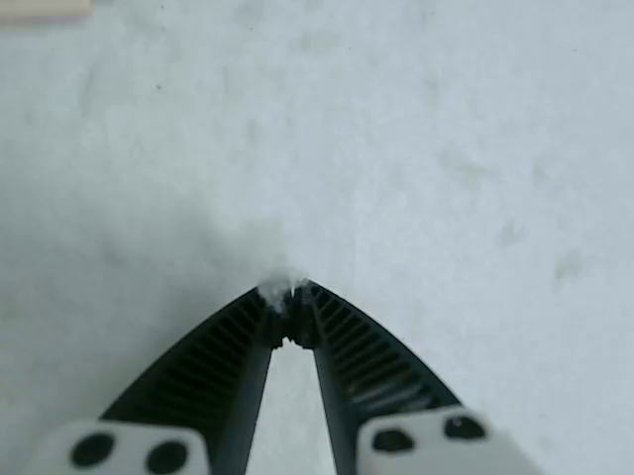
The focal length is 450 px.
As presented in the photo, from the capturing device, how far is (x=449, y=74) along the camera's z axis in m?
0.157

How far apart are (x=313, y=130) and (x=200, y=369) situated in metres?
0.080

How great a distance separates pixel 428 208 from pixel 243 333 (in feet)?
0.259

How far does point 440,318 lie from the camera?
5.99 inches

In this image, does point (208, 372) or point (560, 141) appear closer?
point (208, 372)

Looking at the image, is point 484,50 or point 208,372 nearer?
point 208,372

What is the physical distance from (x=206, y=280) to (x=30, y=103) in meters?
0.066

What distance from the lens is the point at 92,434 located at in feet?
0.245

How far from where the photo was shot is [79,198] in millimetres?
123

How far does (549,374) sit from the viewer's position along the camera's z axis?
0.165 metres

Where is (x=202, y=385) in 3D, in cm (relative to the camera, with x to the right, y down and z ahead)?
(-2.2, 3.2, 9.2)

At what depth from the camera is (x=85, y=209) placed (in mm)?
123

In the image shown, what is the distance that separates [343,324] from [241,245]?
0.042m

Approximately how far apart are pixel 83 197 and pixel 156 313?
0.122 ft

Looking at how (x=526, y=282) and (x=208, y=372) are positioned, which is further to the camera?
(x=526, y=282)

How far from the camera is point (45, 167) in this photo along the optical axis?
0.120 meters

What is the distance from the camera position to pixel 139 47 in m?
0.127

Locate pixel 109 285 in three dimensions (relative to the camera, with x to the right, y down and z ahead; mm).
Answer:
(-56, 15, 124)

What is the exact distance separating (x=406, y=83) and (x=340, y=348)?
0.095 metres

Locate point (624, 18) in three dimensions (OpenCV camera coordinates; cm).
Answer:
(12.9, -8.7, 18.4)

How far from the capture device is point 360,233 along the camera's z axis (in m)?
0.145
